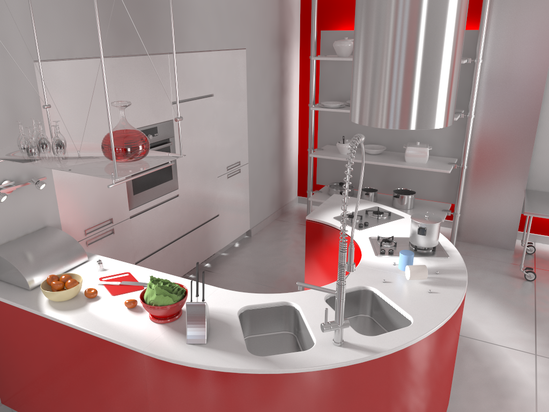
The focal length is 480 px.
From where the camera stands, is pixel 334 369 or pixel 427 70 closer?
pixel 334 369

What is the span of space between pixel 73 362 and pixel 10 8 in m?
1.89

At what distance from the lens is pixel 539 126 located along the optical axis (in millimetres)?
4640

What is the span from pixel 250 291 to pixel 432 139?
2.59 m

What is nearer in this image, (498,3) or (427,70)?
(427,70)

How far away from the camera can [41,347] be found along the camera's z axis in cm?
246

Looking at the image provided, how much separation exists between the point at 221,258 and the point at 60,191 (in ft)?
7.04

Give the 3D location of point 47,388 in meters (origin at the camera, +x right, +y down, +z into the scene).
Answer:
(-1.22, 0.98, 2.56)

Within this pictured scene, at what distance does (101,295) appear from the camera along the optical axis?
8.25 ft

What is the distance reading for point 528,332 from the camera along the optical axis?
145 inches

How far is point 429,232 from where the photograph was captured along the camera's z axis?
292 cm

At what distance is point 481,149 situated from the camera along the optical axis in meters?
4.88

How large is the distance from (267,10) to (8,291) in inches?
147

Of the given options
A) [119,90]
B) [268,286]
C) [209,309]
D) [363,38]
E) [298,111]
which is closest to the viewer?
[209,309]

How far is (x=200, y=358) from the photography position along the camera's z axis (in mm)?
2025

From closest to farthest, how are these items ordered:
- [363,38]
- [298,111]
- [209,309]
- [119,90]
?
[209,309] → [363,38] → [119,90] → [298,111]

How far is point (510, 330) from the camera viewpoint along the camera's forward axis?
12.1ft

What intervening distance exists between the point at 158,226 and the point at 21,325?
157cm

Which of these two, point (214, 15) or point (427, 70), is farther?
point (214, 15)

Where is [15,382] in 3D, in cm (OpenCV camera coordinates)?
(-147, 100, 270)

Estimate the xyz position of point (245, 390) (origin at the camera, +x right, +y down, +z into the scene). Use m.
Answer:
(-0.12, 0.77, 2.00)

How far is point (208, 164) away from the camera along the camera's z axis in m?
4.45

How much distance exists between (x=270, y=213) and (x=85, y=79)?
312cm
